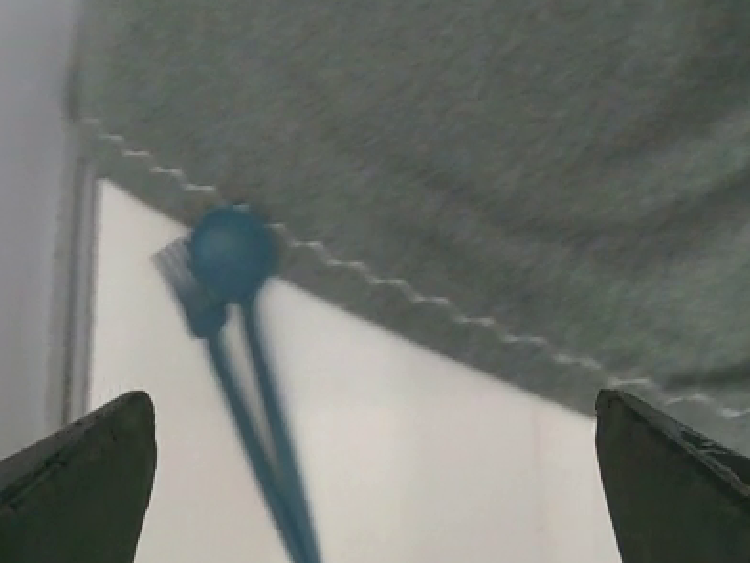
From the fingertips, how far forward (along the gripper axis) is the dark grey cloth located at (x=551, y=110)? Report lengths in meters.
About 0.197 metres
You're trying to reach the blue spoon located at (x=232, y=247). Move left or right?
Left
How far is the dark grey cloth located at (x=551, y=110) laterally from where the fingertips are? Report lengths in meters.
Right by 0.077 metres
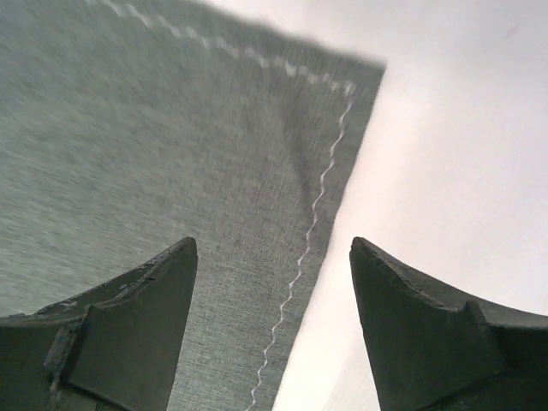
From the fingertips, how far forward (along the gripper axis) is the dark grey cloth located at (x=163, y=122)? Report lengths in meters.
About 0.123 metres
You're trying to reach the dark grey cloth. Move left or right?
Left
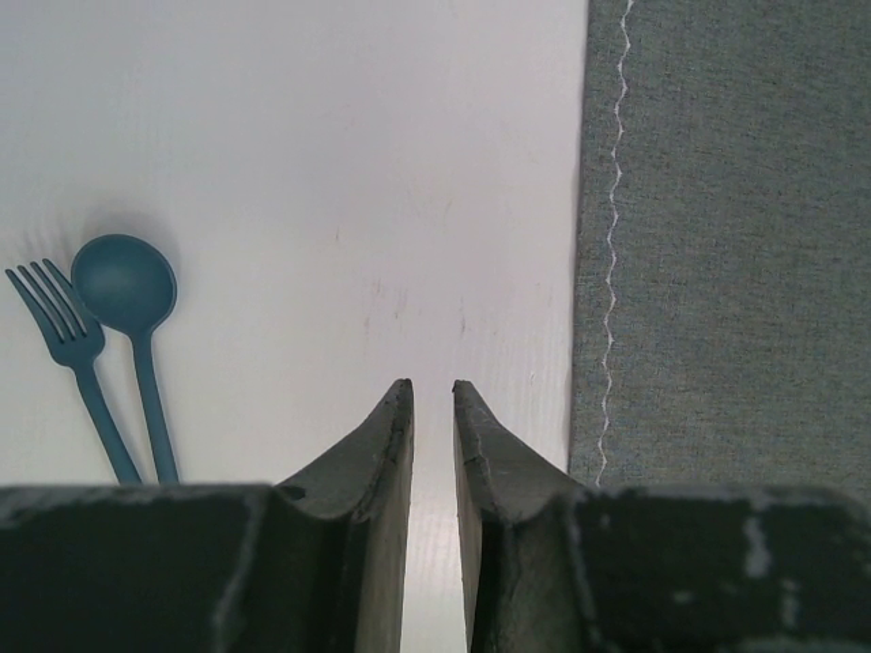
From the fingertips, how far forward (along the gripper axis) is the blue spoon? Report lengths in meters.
About 0.082 metres
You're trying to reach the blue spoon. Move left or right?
Left
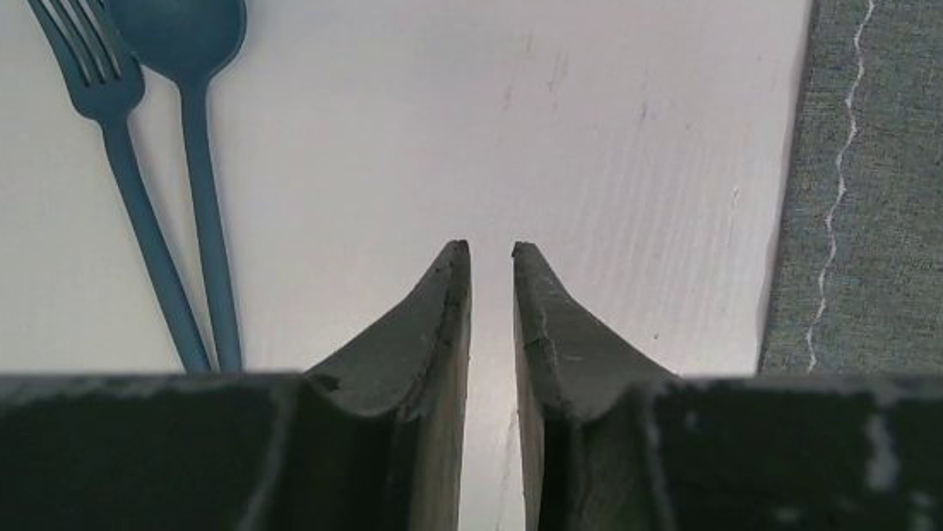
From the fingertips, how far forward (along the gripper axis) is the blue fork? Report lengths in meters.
About 0.079 metres
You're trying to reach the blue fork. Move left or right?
Left
